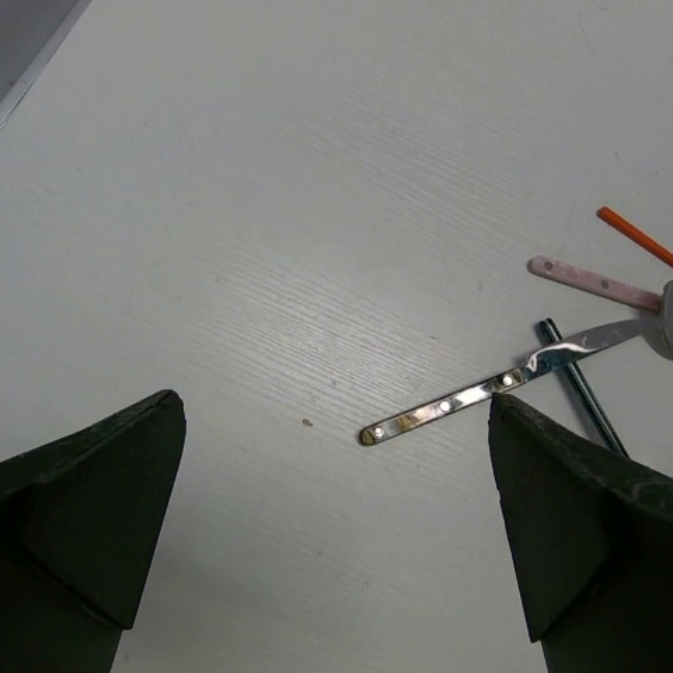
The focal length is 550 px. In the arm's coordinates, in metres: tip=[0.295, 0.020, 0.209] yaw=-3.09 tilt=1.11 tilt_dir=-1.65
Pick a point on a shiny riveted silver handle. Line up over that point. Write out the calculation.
Shiny riveted silver handle: at (456, 403)
Going straight down, the gripper lands at: (271, 433)
Offset right in the picture ≈ 0.119 m
Offset up in the picture ≈ 0.020 m
Picture right, in the arm's axes = (cos(yaw), sin(yaw)) = (cos(-3.09), sin(-3.09)) = (-0.999, -0.052)
Picture up, in the arm's axes = (-sin(yaw), cos(yaw)) = (0.052, -0.999)
Move = offset right × picture right + offset up × picture up = 0.119 × (-0.999, -0.052) + 0.020 × (0.052, -0.999) = (-0.118, -0.026) m
Goal = tip + move = (0.295, 0.020) + (-0.118, -0.026) = (0.177, -0.006) m
Length of the move = √((-0.118)² + (-0.026)²) = 0.121 m
Already lined up (within 0.02 m)? 0.121 ≥ 0.02, so no
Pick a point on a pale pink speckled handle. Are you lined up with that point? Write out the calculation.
Pale pink speckled handle: at (596, 282)
Going straight down, the gripper lands at: (271, 433)
Offset right in the picture ≈ 0.231 m
Offset up in the picture ≈ 0.109 m
Picture right, in the arm's axes = (cos(yaw), sin(yaw)) = (cos(-3.09), sin(-3.09)) = (-0.999, -0.052)
Picture up, in the arm's axes = (-sin(yaw), cos(yaw)) = (0.052, -0.999)
Move = offset right × picture right + offset up × picture up = 0.231 × (-0.999, -0.052) + 0.109 × (0.052, -0.999) = (-0.225, -0.121) m
Goal = tip + move = (0.295, 0.020) + (-0.225, -0.121) = (0.070, -0.101) m
Length of the move = √((-0.225)² + (-0.121)²) = 0.255 m
Lined up (within 0.02 m)? 0.255 ≥ 0.02, so no
